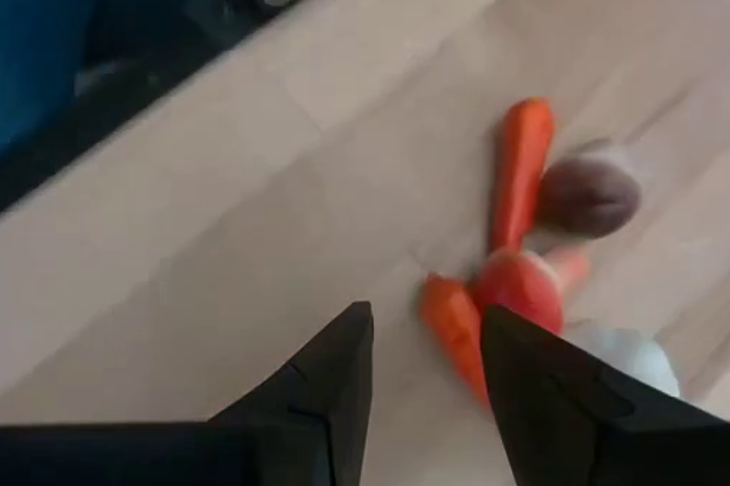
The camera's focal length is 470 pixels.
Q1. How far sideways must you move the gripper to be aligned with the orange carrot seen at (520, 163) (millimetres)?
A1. In the left-right direction, the orange carrot seen at (520, 163) is displaced from the claw by 32 millimetres right.

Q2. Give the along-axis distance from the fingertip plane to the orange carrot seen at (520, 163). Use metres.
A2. The remaining forward travel before the fingers are even with the orange carrot seen at (520, 163) is 0.050 metres.

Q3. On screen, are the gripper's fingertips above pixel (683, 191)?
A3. No.

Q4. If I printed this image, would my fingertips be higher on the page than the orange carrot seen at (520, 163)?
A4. No.

